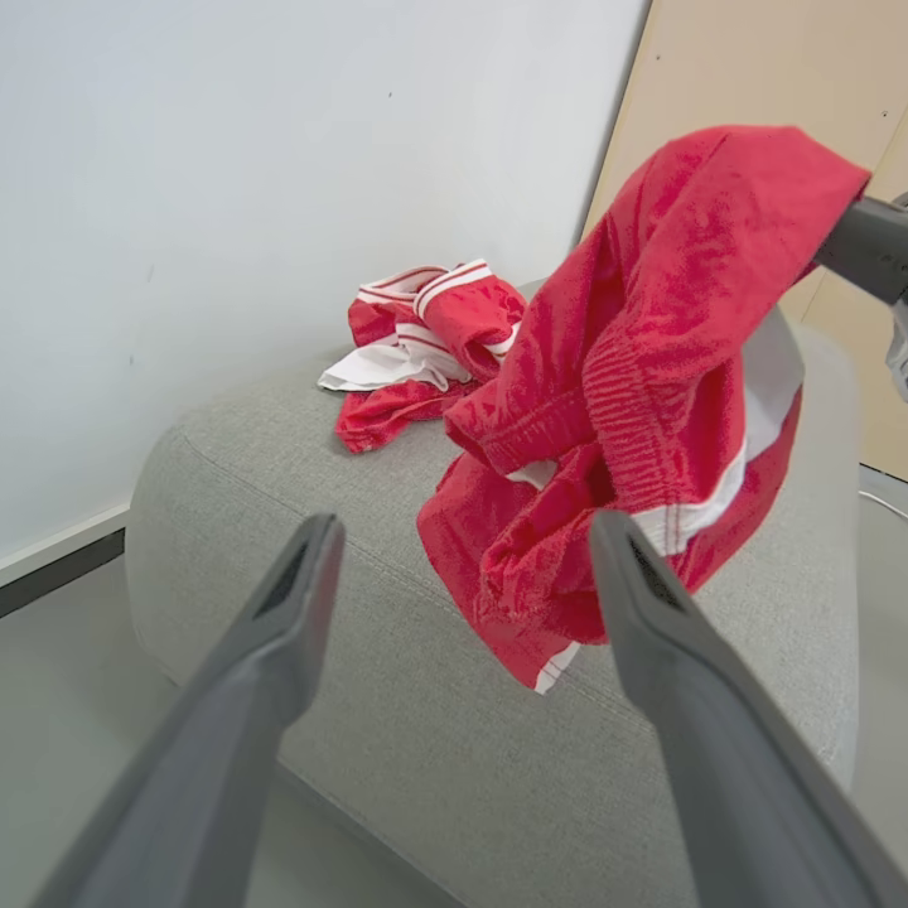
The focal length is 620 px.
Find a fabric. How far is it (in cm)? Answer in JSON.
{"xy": [634, 414], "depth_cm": 17.3}
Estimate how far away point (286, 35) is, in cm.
66.4
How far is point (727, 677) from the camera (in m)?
0.07
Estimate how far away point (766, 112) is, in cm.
129.4
